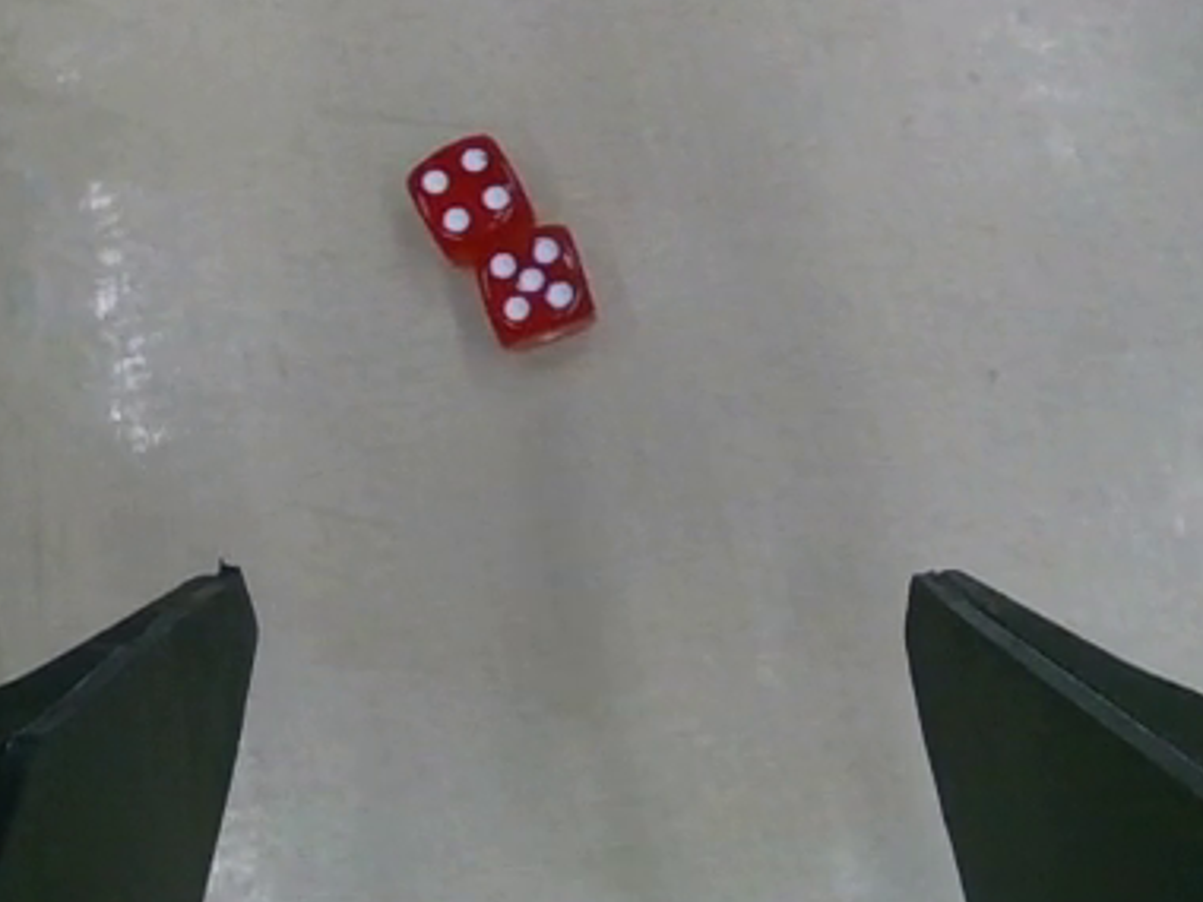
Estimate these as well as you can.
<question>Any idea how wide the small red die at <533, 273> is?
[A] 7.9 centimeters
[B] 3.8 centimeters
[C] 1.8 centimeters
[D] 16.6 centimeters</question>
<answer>C</answer>
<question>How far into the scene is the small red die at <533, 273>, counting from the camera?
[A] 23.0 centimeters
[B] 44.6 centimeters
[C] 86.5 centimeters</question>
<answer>A</answer>
